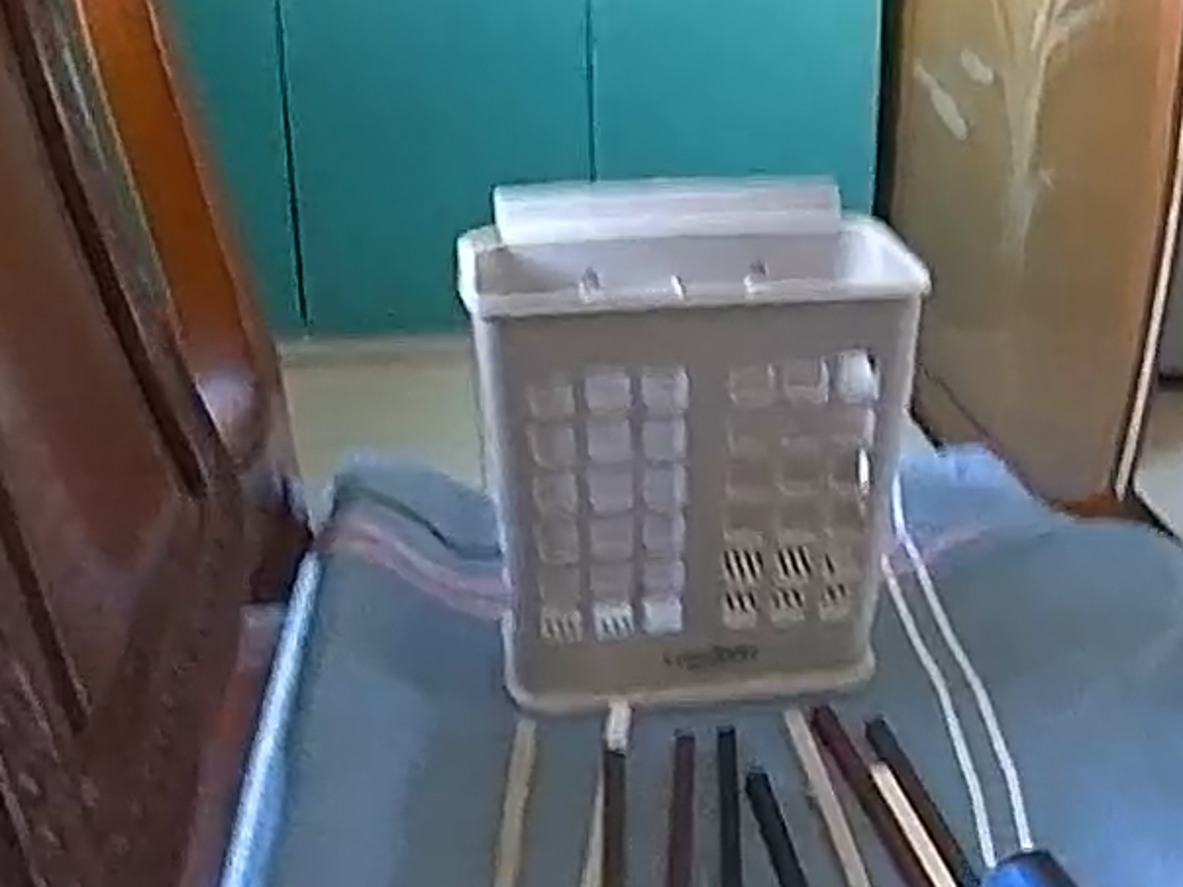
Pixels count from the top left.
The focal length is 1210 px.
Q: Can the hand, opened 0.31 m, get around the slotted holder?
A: Yes.
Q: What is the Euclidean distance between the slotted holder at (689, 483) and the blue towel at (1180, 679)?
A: 0.206 m.
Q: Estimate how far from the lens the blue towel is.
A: 0.393 m.
